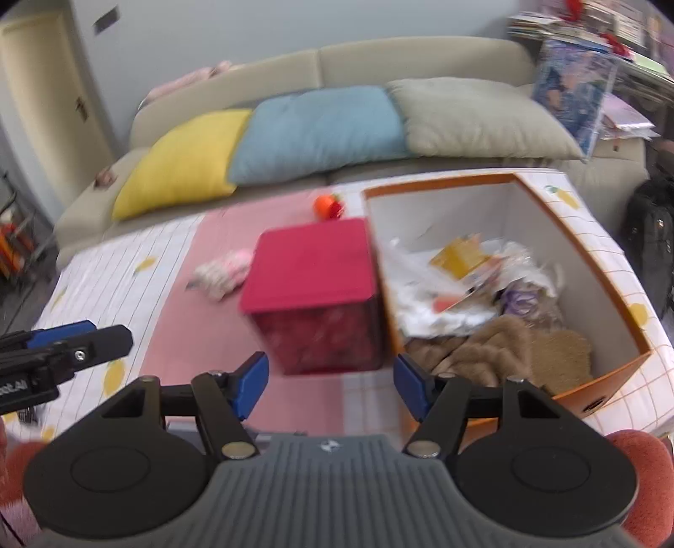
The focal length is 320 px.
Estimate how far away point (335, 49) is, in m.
1.040
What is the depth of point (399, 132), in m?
0.621
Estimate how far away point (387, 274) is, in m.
0.269
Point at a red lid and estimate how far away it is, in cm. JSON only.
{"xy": [319, 263], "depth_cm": 28.7}
